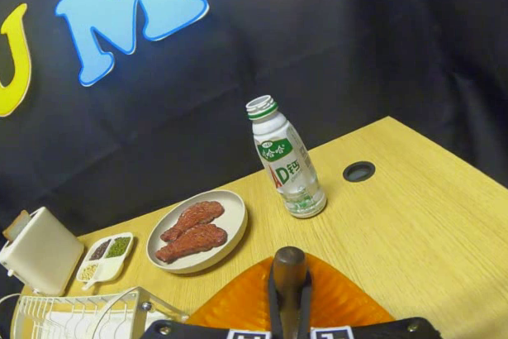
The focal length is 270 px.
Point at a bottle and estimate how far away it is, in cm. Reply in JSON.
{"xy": [286, 157], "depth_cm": 33.1}
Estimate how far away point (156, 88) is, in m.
0.503
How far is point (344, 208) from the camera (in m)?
0.370
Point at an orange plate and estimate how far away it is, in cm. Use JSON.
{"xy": [333, 302], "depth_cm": 9.4}
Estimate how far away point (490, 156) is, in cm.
55.4
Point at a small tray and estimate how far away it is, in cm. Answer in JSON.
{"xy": [105, 256], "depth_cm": 42.7}
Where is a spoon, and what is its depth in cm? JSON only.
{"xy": [289, 269], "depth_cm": 10.4}
